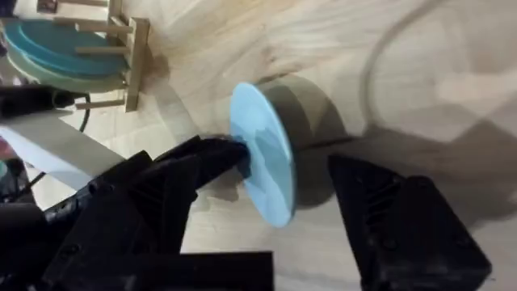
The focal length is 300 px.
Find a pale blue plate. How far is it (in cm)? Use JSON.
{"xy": [262, 153], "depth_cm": 23.7}
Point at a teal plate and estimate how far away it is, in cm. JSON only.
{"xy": [48, 40], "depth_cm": 30.9}
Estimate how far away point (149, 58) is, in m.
0.356
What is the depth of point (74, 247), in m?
0.113
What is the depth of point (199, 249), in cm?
37.6
